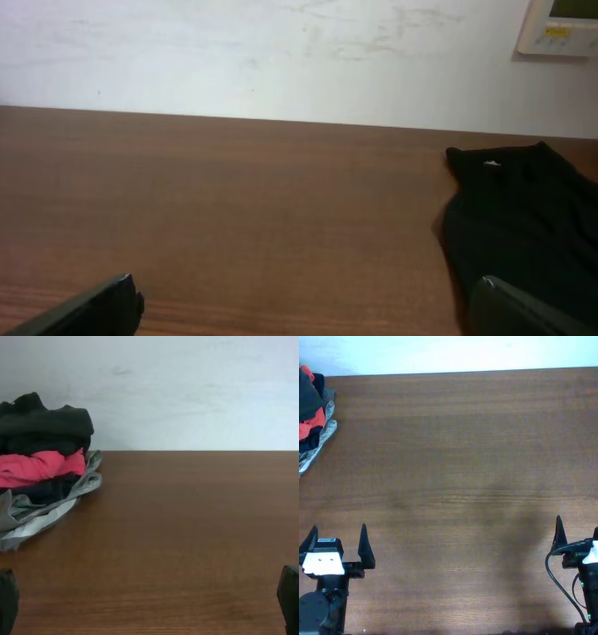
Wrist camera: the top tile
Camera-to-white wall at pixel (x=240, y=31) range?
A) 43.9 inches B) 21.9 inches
B
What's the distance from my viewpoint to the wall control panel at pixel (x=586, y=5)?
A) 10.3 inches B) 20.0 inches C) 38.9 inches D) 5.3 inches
B
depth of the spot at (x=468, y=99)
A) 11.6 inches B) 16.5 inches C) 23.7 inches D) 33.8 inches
C
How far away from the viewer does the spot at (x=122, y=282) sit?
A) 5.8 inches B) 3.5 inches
B
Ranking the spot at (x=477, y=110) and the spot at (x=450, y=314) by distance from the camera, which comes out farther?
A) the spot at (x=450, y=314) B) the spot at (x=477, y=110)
B
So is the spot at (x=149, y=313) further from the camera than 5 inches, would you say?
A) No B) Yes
B
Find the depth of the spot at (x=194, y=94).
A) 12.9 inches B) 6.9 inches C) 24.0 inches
C
